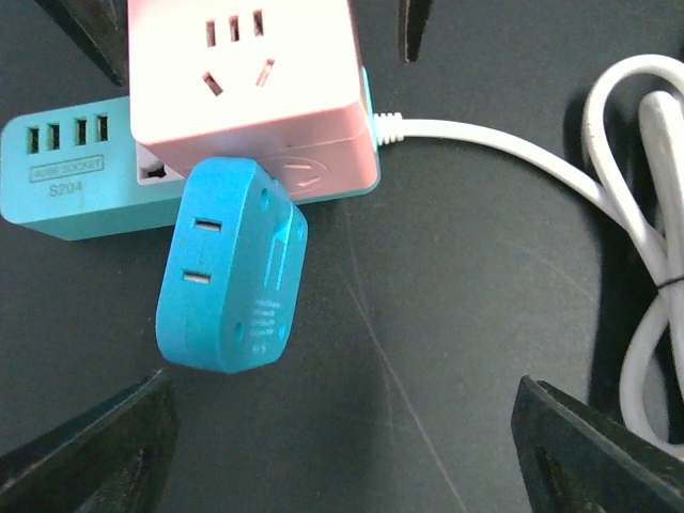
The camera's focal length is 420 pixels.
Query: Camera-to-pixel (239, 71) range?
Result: ~102 mm.
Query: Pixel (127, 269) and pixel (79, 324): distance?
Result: ~33 mm.
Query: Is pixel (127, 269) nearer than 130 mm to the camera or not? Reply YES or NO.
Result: NO.
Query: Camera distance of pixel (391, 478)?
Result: ~166 mm.
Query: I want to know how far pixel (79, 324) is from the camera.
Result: ~191 mm.
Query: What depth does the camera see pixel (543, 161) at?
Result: ~176 mm.
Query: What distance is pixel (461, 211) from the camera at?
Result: ~182 mm.
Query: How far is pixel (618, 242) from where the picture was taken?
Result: ~173 mm.
